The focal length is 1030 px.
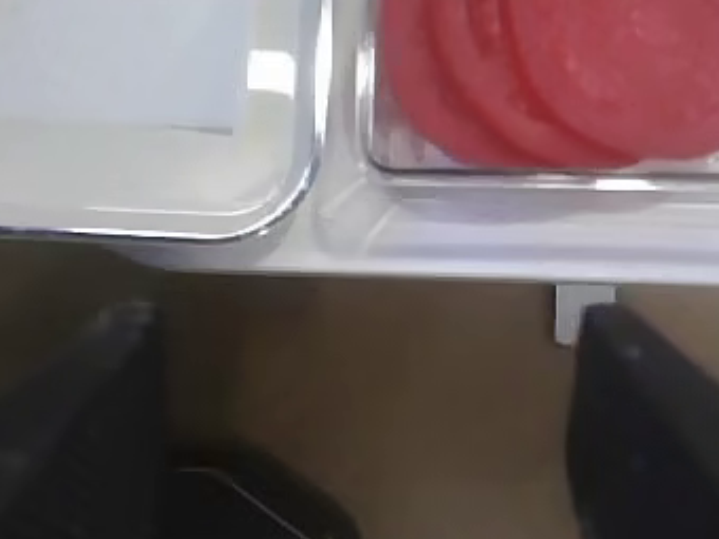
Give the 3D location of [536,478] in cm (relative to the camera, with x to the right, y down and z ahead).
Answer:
(16.7, 19.6, 99.8)

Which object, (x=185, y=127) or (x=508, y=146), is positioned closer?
(x=508, y=146)

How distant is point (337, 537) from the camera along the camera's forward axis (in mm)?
943

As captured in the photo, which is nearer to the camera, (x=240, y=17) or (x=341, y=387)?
(x=240, y=17)

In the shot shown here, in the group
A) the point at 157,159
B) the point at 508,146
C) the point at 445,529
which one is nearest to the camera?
the point at 508,146

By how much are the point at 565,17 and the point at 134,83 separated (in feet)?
0.423

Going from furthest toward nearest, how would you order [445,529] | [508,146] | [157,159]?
[445,529] > [157,159] > [508,146]

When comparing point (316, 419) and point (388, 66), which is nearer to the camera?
point (388, 66)

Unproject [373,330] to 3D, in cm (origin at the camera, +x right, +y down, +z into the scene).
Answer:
(1.4, 6.0, 102.0)

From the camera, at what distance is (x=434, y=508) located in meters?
0.996

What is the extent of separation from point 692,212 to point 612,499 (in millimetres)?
213

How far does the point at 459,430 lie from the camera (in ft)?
3.302

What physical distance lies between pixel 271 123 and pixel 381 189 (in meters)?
0.038

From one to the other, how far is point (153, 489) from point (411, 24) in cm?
18.3

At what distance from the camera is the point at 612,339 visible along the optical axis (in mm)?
108

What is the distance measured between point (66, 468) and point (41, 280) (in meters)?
0.968

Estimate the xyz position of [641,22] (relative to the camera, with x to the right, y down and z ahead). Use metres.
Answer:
(0.078, -0.068, 0.280)

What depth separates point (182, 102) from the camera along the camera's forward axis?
30.7cm

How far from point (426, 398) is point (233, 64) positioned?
0.735 m

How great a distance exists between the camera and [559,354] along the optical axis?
101.2cm

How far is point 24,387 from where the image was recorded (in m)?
0.096

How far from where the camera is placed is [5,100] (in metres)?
0.308

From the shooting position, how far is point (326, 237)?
0.305m
